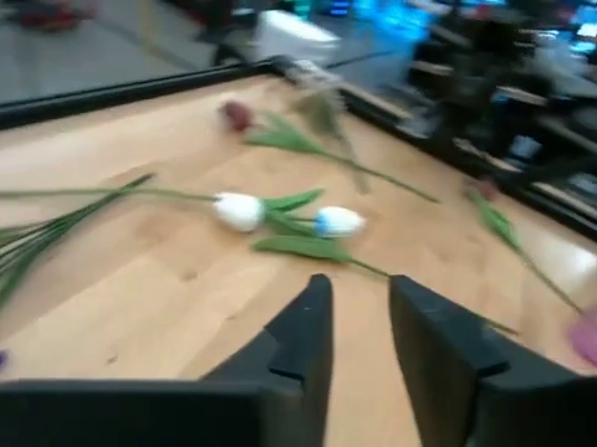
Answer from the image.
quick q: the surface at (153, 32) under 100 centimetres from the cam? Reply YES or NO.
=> NO
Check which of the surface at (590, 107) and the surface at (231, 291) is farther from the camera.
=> the surface at (590, 107)
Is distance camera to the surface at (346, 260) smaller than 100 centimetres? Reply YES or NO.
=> YES
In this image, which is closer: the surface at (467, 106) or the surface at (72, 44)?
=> the surface at (467, 106)
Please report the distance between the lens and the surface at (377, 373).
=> 32 centimetres
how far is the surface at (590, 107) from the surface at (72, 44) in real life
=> 284 centimetres
